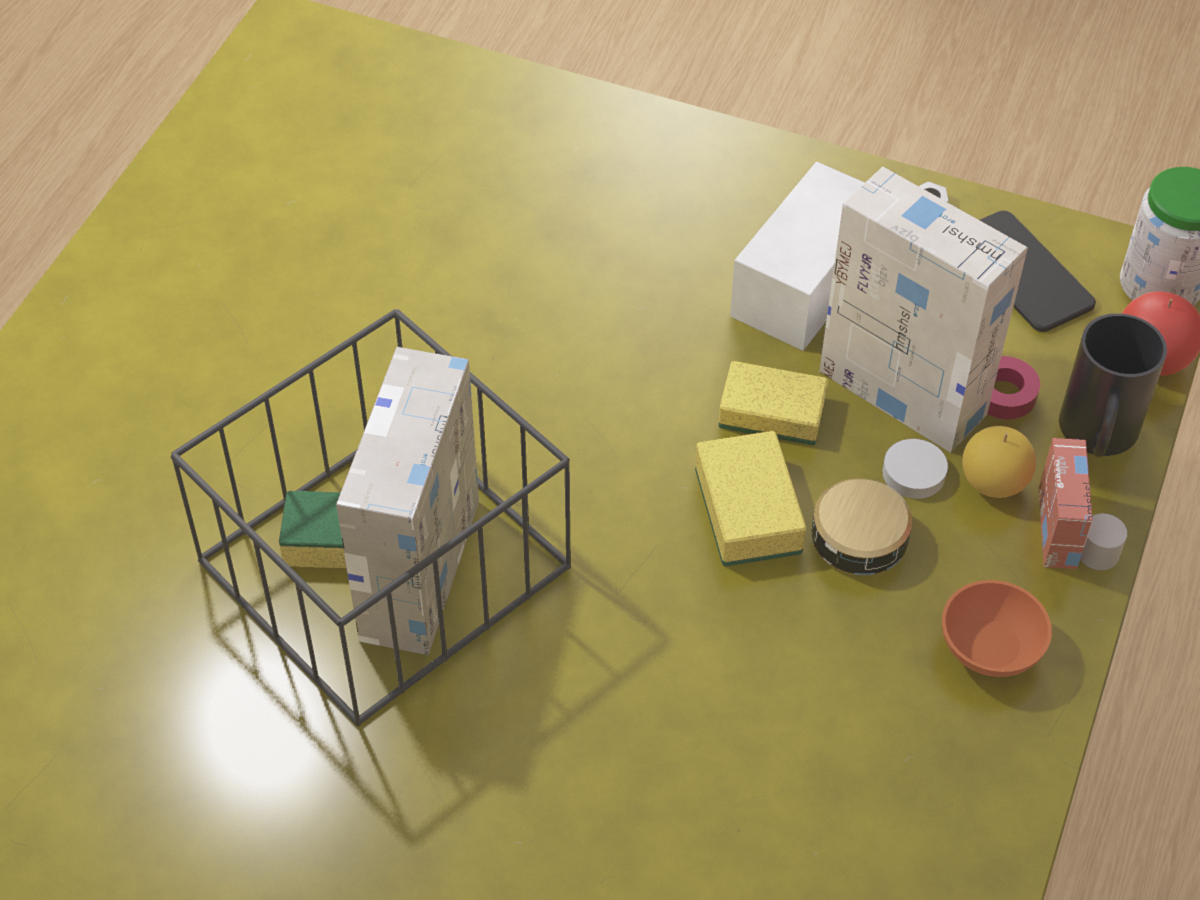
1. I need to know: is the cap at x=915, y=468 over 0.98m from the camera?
yes
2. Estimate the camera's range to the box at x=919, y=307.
1.75m
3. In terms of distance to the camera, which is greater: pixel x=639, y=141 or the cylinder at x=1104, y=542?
pixel x=639, y=141
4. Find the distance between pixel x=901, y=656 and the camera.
1.72m
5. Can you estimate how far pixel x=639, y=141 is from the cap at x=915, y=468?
0.50m
